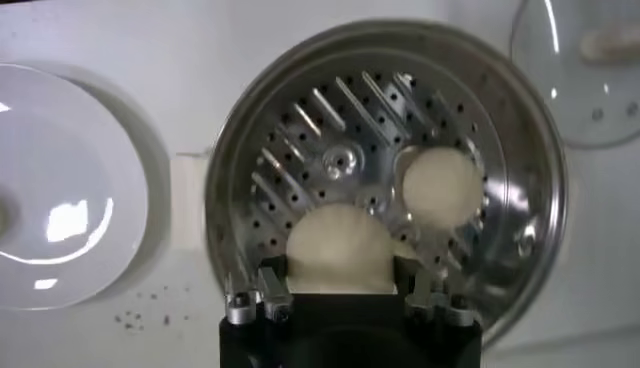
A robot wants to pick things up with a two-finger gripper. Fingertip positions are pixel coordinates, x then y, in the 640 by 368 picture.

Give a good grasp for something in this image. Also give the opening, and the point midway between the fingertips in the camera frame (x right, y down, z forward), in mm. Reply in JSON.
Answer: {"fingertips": [[421, 230], [456, 143]], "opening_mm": 90, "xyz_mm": [112, 2, 317]}

